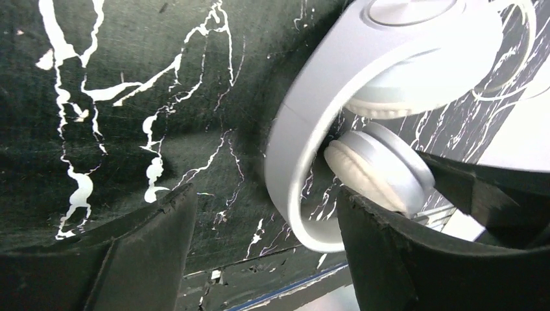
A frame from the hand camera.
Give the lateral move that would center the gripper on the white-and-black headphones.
Right 6.2 centimeters.
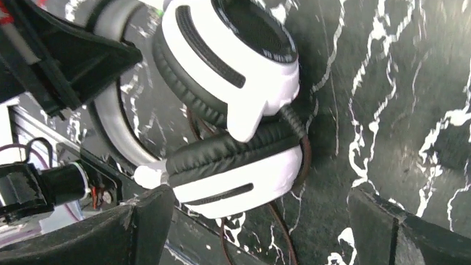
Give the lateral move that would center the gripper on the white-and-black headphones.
Left 2.0 centimeters.
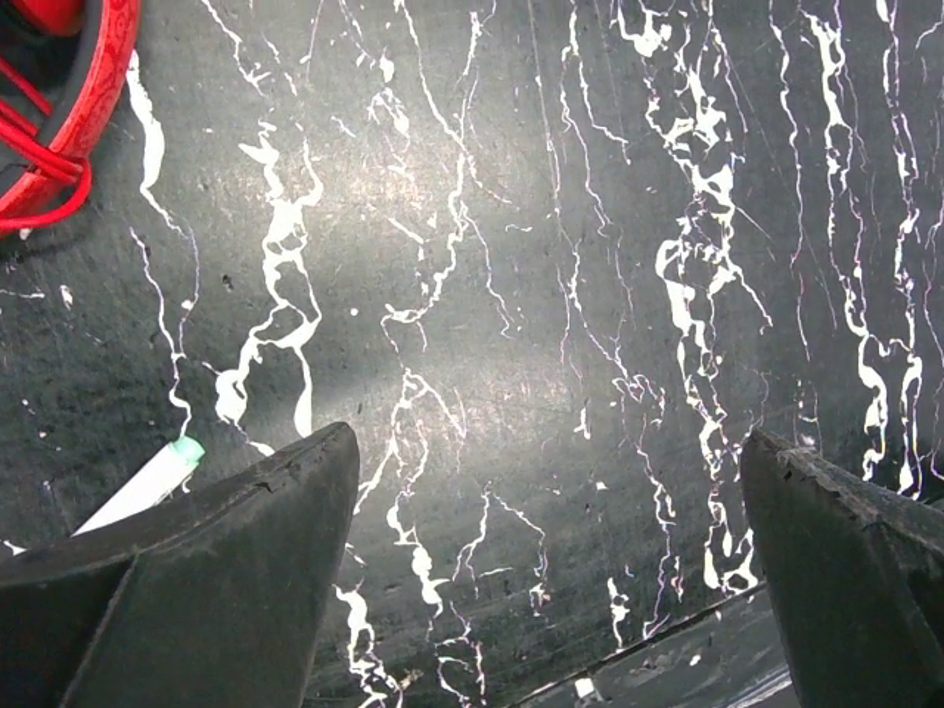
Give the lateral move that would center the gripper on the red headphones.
Left 13.5 centimeters.
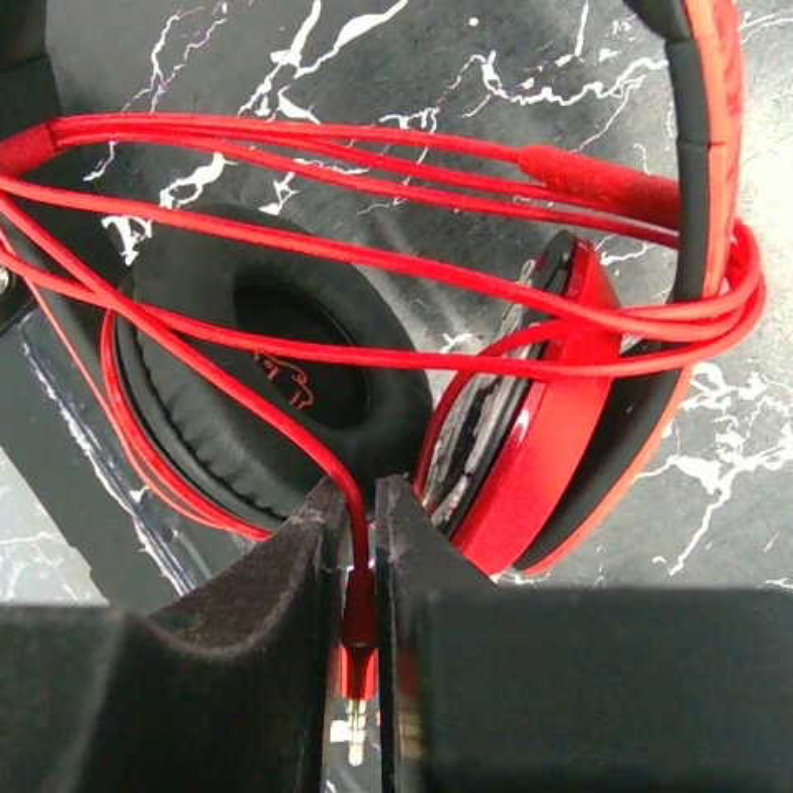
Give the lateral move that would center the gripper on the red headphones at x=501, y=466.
Right 3.0 centimeters.
